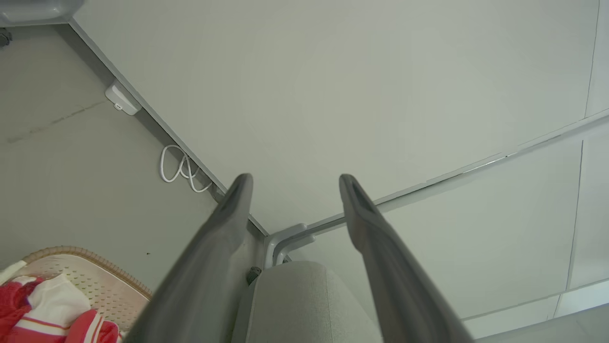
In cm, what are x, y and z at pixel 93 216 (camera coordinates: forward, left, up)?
(49.3, 46.4, -11.7)

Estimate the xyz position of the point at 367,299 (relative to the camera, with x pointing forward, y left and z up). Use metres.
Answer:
(1.233, -0.331, -0.725)

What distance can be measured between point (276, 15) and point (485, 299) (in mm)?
1679

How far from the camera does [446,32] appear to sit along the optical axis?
579 millimetres

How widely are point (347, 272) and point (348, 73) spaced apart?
91.7 centimetres

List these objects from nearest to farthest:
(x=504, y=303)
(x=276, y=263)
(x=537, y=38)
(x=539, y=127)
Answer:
(x=537, y=38)
(x=539, y=127)
(x=276, y=263)
(x=504, y=303)

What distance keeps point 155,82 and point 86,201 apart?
34.7 cm

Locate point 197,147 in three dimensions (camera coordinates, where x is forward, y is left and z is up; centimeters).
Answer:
(75.0, 34.8, 5.3)

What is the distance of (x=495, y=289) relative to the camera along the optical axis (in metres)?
1.188

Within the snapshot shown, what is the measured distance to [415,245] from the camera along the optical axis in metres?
1.000

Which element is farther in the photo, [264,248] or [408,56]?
[264,248]

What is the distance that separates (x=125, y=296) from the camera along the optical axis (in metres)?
0.383

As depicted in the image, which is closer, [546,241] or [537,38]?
[537,38]

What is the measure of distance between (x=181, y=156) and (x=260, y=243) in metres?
0.495

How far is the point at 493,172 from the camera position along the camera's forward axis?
2.622 ft

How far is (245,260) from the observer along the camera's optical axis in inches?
34.81

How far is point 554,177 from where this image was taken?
80.4cm

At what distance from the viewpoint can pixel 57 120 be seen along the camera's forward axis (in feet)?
1.645

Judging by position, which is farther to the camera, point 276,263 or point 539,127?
point 276,263

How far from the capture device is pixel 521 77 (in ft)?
2.081

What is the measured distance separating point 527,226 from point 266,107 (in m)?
1.150

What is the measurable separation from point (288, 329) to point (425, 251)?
2.440 feet

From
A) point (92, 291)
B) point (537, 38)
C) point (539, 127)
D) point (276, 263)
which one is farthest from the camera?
point (276, 263)
